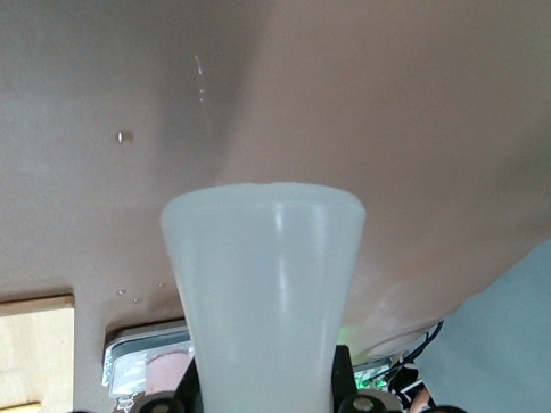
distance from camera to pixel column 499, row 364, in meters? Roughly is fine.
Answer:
1.65 meters
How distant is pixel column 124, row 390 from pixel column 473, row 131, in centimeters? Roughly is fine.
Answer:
54 centimeters
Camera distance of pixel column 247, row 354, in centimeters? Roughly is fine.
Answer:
12 centimeters
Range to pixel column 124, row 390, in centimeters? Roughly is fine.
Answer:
59 centimeters
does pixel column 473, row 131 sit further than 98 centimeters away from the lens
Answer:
No
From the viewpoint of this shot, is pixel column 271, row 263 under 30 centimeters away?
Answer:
Yes
